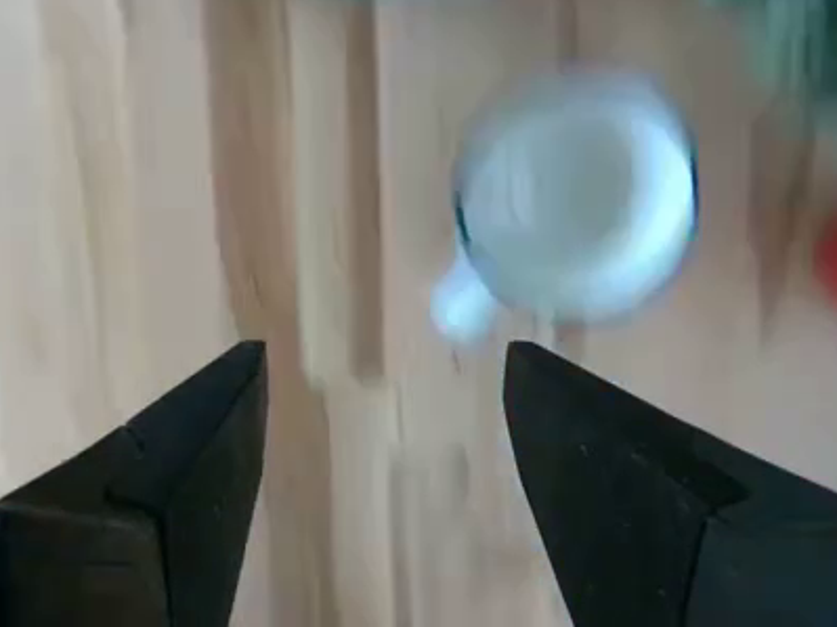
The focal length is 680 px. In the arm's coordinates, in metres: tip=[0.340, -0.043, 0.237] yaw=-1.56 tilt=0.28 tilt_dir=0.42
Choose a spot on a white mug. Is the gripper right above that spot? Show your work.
White mug: pixel (573, 168)
Where the gripper would land: (409, 248)
Offset right in the image ≈ 0.060 m
Offset up in the image ≈ 0.037 m
Image right, in the arm's axes = (cos(yaw), sin(yaw)) = (cos(-1.56), sin(-1.56)) = (0.011, -1.000)
Image up, in the arm's axes = (-sin(yaw), cos(yaw)) = (1.000, 0.011)
Move = offset right · image right + offset up · image up = 0.060 · (0.011, -1.000) + 0.037 · (1.000, 0.011) = (0.038, -0.060) m
Goal = tip + move = (0.340, -0.043) + (0.038, -0.060) = (0.378, -0.103) m
Distance to move = √(0.038² + (-0.060)²) = 0.071 m
Lined up (within 0.02 m)? 0.071 ≥ 0.02, so no
